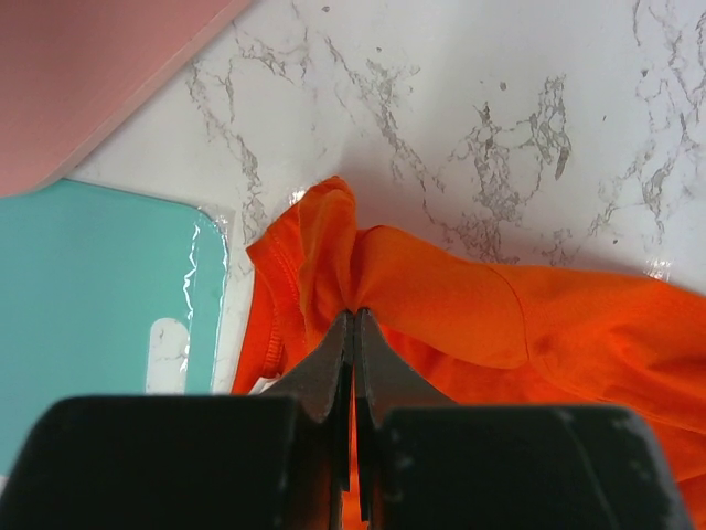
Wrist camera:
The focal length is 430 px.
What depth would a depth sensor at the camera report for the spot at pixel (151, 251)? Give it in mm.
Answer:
That's 301 millimetres.
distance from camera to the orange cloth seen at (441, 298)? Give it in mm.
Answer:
Its depth is about 241 millimetres.
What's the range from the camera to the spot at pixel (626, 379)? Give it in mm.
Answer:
283 millimetres, roughly.
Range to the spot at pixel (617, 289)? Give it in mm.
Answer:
269 millimetres from the camera.
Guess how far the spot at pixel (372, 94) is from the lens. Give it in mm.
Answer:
It's 270 millimetres away.
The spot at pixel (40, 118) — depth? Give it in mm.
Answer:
Depth: 255 millimetres.
